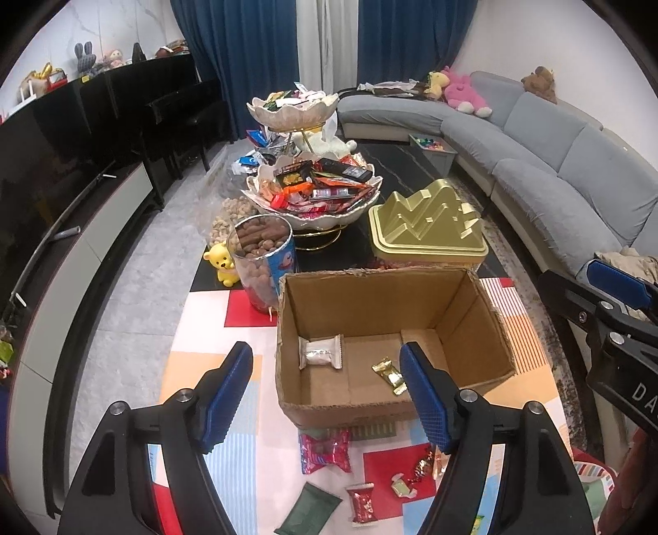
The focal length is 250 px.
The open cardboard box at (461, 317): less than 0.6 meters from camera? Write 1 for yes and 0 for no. 1
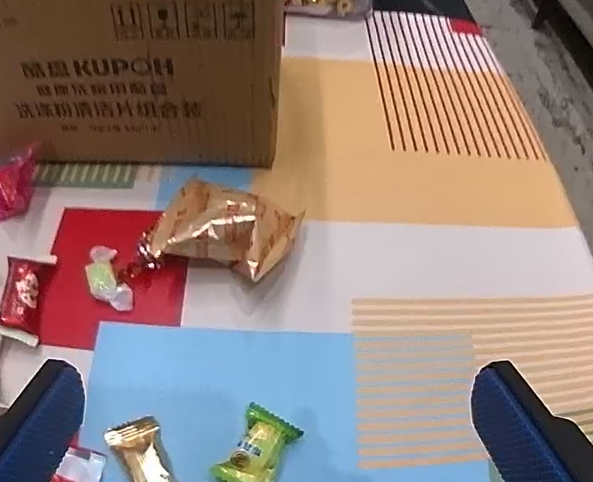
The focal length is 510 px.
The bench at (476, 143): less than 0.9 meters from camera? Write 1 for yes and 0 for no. 1
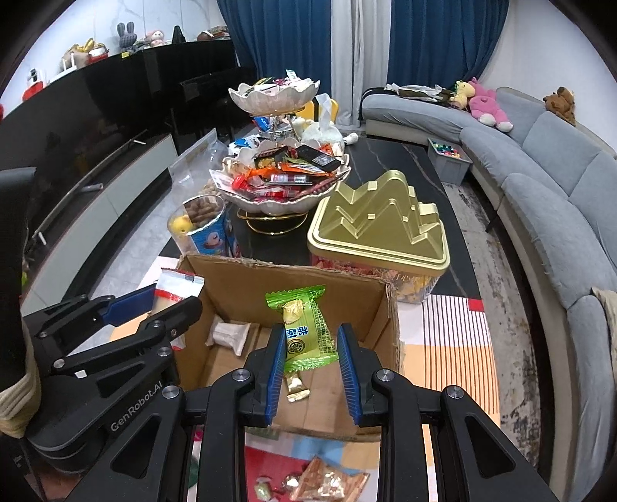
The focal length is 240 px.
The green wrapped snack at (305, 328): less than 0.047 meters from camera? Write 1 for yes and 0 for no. 0
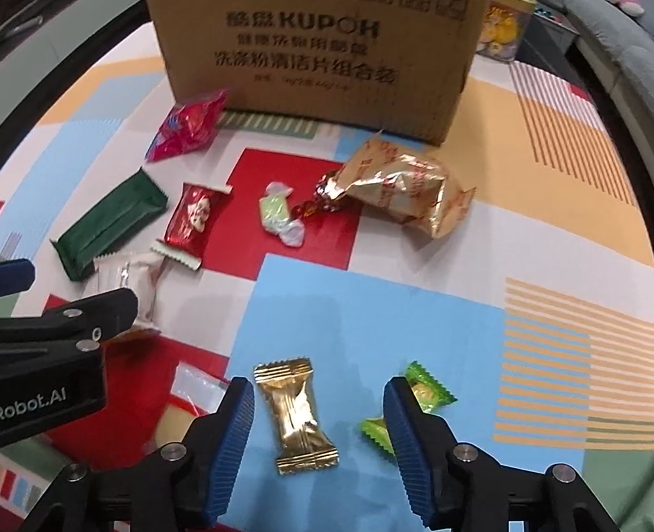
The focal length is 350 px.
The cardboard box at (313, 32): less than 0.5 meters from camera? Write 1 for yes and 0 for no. 1
